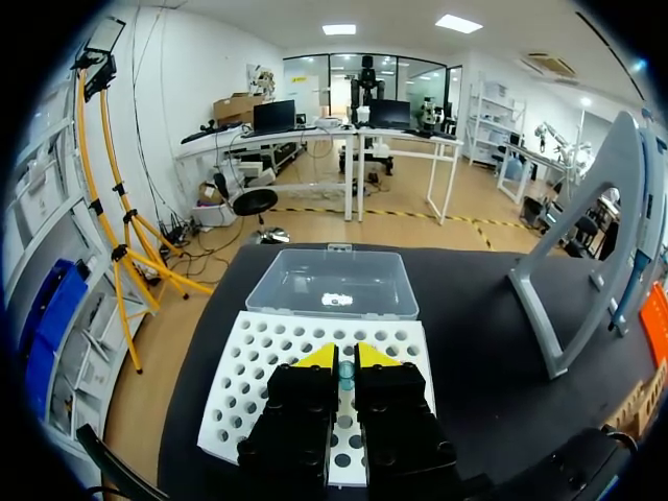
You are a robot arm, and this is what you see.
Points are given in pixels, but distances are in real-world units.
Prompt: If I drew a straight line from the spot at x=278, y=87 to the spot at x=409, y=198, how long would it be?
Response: approx. 13.6ft

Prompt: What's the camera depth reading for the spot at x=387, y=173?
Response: approx. 9.0ft

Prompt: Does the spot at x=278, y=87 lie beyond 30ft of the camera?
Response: no

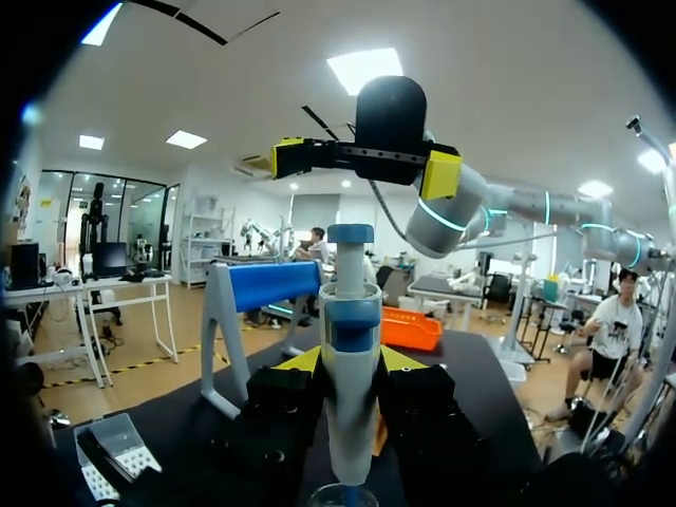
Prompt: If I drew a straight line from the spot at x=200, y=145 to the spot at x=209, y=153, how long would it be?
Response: approx. 1.4ft

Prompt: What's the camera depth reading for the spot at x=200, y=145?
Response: approx. 9.1ft

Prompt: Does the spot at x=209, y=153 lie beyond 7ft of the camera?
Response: yes

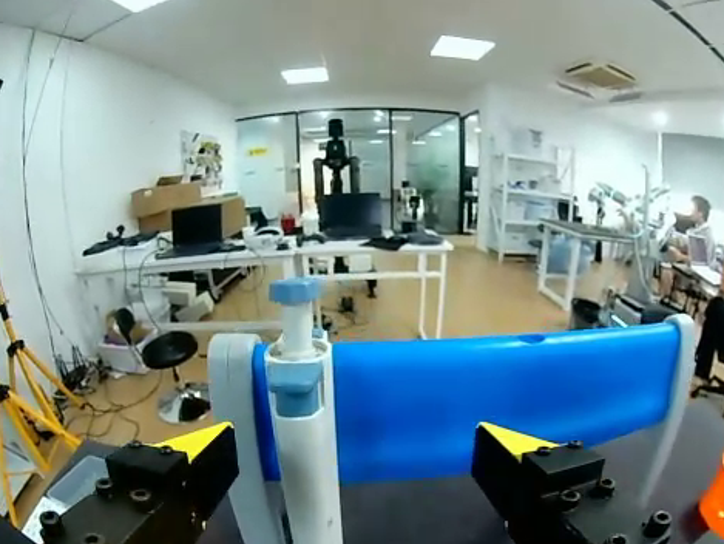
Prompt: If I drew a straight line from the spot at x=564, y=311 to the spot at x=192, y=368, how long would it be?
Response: approx. 10.2ft

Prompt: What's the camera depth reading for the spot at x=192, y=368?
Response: approx. 6.2ft

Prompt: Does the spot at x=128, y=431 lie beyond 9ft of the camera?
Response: no

